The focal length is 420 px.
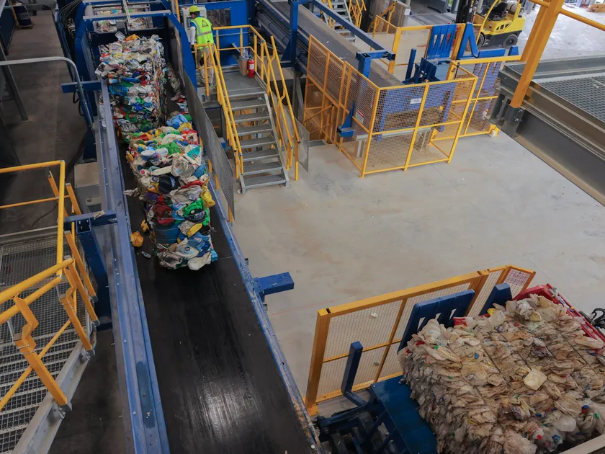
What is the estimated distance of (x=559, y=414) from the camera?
3421 mm

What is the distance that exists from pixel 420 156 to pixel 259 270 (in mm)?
5300

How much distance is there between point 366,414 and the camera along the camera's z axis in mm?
4996

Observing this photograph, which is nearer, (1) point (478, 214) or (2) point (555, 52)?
(1) point (478, 214)

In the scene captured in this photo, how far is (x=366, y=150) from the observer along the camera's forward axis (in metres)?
9.29

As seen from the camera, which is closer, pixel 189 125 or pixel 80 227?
pixel 80 227

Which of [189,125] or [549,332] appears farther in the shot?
[189,125]

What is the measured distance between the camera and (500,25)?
49.1 ft

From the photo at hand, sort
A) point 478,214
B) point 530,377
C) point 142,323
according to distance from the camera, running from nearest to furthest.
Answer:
1. point 530,377
2. point 142,323
3. point 478,214

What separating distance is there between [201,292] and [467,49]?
449 inches

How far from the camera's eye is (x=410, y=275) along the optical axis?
7.45 metres

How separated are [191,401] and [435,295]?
382 cm

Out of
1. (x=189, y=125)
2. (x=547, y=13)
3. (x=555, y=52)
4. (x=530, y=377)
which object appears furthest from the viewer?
(x=555, y=52)

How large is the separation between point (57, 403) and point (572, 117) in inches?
166

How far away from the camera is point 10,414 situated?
3.47 meters

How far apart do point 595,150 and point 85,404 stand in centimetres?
640

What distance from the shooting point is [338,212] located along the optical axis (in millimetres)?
8700

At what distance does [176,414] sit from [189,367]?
0.53m

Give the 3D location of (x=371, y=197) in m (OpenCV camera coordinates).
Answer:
(1.52, -0.65, 9.11)

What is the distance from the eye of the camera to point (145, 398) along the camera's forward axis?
12.5 ft

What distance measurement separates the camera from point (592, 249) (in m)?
7.96

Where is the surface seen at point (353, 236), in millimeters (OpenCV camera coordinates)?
(1014, 176, 8203)

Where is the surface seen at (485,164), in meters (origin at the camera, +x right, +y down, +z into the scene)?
(4.58, -1.56, 10.18)
